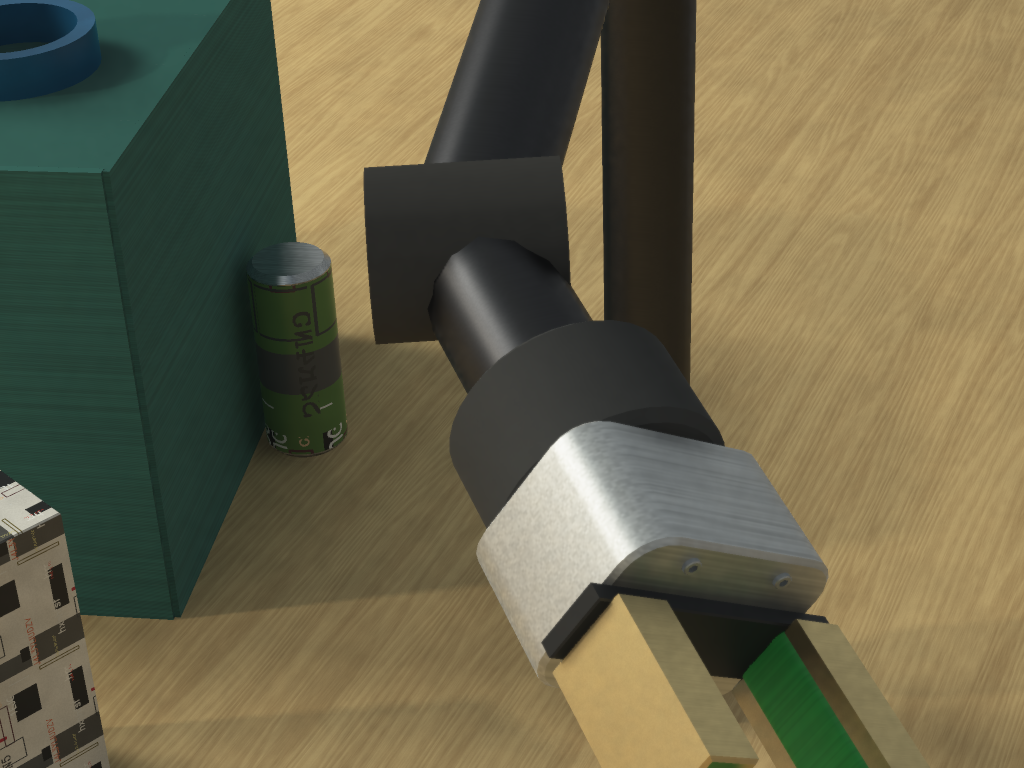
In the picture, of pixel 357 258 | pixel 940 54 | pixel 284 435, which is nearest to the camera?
pixel 284 435

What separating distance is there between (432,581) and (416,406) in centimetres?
19.5

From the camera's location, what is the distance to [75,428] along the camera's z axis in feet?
3.600

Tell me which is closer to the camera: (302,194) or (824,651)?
(824,651)

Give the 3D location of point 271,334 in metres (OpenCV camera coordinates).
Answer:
(-0.150, -0.031, 1.250)

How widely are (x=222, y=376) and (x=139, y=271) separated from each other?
0.173m

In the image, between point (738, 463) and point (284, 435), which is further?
point (284, 435)

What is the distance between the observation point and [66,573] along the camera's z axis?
963mm

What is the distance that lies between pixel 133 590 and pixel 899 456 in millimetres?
485

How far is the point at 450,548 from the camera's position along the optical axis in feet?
3.966

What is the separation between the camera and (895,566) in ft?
3.858

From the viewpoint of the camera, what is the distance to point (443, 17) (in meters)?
1.953

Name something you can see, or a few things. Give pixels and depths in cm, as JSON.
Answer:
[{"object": "can", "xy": [297, 348], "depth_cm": 125.3}]

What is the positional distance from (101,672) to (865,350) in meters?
0.574

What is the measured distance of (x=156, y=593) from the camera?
1.151 m

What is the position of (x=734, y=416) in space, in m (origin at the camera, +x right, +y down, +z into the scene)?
(0.147, 0.021, 1.321)

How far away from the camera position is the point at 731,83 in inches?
70.41

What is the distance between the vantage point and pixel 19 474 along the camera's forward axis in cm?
111.9
